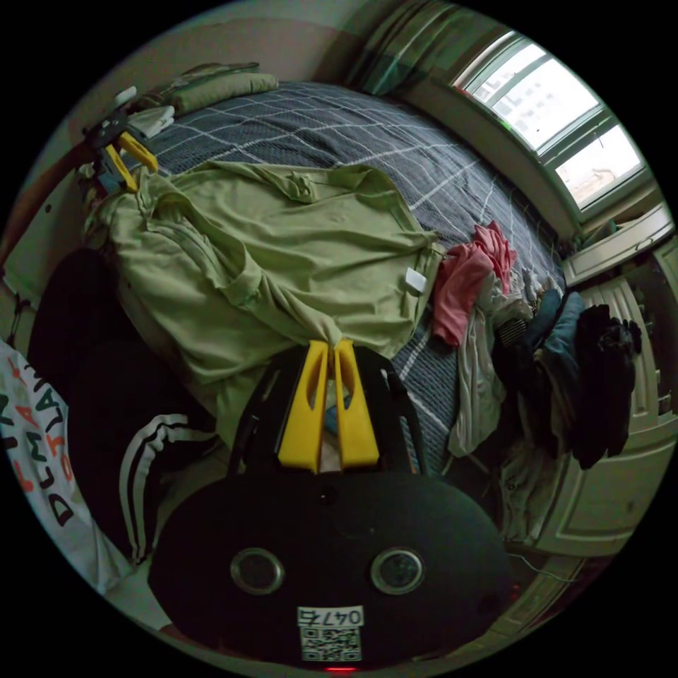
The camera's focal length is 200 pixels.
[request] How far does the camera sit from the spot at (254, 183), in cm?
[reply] Depth: 33.0cm.
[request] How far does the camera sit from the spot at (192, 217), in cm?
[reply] Depth: 26.7cm.
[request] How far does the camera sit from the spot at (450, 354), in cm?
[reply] Depth: 41.5cm.
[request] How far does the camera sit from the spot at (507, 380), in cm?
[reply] Depth: 41.4cm.
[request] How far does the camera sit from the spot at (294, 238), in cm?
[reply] Depth: 32.8cm.
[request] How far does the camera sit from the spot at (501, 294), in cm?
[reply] Depth: 42.5cm.
